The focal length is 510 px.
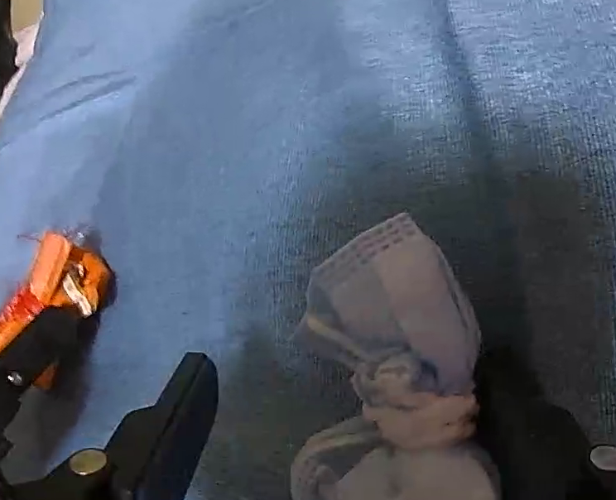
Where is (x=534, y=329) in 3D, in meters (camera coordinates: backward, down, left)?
(-0.103, 0.018, -0.049)

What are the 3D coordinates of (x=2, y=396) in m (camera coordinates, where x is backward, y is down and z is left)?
(-0.162, 0.056, 0.116)

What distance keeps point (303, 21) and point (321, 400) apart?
0.487 ft

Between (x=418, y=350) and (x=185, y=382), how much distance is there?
0.049 metres

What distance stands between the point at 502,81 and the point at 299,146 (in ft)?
0.231

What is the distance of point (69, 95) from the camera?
0.362 metres

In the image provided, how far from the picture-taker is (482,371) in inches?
4.00

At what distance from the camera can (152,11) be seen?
32.4 centimetres

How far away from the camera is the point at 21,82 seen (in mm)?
521

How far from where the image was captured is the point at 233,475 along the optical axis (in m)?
0.137

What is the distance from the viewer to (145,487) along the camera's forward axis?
76 mm

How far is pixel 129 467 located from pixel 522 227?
97mm

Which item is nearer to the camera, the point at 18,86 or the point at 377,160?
the point at 377,160

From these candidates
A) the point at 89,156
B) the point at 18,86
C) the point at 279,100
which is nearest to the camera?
the point at 279,100

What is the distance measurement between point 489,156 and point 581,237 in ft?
0.108

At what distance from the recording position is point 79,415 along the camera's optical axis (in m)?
0.195

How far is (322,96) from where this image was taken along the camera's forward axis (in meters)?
0.170

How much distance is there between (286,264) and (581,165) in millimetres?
88

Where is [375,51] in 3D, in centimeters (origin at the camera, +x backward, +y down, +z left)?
(-16.1, -6.6, -2.2)

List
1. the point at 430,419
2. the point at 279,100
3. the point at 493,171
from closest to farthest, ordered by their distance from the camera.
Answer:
the point at 430,419 < the point at 493,171 < the point at 279,100

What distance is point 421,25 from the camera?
0.152 metres

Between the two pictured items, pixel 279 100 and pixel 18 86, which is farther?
pixel 18 86
